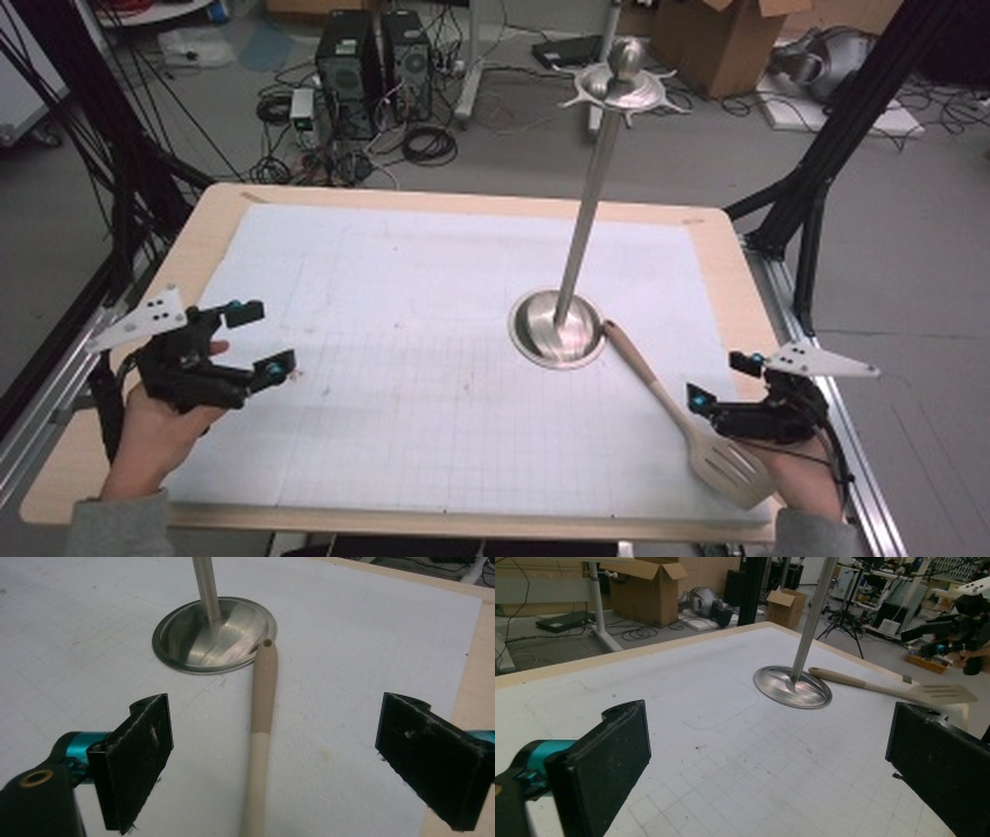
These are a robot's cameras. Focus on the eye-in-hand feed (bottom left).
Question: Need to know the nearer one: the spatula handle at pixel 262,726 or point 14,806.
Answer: Point 14,806

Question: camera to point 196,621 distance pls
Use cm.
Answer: Approximately 30.7 cm

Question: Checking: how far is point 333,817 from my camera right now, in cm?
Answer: Approximately 16.7 cm

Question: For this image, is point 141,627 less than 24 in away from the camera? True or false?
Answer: True

